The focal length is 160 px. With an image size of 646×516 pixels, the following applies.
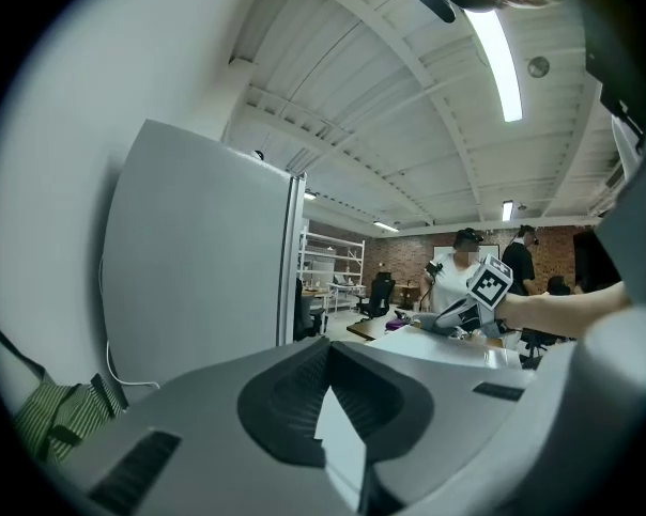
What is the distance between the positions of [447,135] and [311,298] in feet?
8.970

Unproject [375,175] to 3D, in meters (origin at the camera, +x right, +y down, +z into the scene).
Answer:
(1.001, -1.571, 2.775)

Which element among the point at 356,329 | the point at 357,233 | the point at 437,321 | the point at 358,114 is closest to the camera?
the point at 437,321

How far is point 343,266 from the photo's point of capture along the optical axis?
5055 millimetres

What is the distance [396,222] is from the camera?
488.0 cm

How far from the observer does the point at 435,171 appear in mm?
2325

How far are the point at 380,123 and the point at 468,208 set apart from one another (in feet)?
12.047

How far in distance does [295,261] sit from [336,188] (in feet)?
11.271

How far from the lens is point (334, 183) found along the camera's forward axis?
10.947 ft

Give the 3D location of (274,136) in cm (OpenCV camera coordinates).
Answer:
(-73.8, -183.1, 202.8)

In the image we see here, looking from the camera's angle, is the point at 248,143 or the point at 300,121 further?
the point at 248,143

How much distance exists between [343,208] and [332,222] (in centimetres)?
52.6

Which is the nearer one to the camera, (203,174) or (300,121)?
(203,174)

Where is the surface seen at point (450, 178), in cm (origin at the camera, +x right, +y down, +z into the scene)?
(244.8, -152.7, 241.0)

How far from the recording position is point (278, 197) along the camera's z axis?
20.90 inches

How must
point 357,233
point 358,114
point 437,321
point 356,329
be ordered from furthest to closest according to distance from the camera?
point 357,233, point 358,114, point 356,329, point 437,321

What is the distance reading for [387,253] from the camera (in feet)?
16.636

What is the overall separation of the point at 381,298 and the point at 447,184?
2.690m

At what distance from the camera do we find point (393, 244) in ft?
16.478

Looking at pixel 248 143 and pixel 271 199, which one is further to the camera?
pixel 248 143

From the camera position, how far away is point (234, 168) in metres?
0.419

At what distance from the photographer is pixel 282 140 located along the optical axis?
2.117m

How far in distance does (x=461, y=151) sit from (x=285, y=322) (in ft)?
9.076
